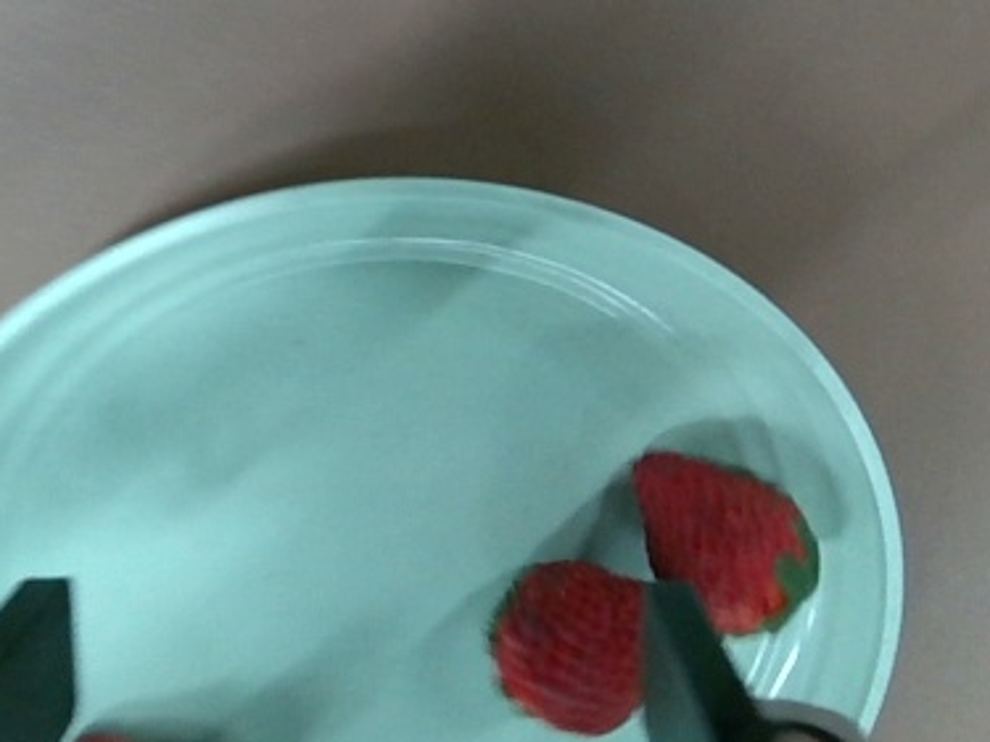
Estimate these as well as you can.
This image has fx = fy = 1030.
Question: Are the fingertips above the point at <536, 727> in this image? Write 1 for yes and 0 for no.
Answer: 1

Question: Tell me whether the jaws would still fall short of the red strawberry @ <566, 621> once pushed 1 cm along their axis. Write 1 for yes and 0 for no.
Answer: 1

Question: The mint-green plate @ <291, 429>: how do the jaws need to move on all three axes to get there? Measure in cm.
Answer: 1.5 to the left / 2.0 up / 3.4 forward

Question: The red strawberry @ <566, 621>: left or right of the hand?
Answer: right

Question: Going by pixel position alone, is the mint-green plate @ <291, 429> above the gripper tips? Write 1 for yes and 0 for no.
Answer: 1

